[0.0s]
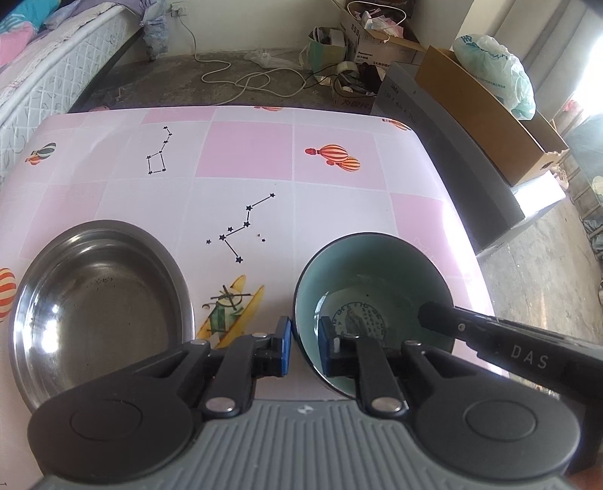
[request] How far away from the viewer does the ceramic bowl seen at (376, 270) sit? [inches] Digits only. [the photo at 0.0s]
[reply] 7.3
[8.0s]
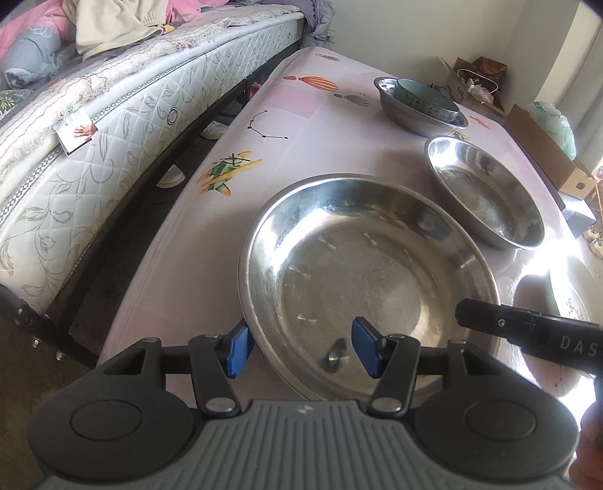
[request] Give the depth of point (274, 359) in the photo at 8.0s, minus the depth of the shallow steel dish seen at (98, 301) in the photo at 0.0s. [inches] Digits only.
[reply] -2.2
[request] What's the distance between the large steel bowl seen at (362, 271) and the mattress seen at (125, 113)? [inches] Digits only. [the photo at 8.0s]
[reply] 19.7
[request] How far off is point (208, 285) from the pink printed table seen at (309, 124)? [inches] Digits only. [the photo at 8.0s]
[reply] 9.9
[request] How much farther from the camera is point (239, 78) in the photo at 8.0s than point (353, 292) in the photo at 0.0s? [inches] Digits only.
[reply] 25.4
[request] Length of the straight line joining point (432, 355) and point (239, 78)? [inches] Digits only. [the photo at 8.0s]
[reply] 40.8
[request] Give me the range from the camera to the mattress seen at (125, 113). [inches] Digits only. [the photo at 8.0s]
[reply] 15.4
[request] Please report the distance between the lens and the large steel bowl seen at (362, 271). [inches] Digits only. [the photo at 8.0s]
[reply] 8.0
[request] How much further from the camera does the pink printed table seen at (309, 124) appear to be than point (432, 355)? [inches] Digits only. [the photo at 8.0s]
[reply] 9.7
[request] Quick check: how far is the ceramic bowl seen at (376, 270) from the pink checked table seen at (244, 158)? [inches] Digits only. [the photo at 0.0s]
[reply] 7.4
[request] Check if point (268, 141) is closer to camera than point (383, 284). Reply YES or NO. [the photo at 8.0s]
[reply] NO.
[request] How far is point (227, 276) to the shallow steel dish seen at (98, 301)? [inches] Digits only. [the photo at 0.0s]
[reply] 4.7
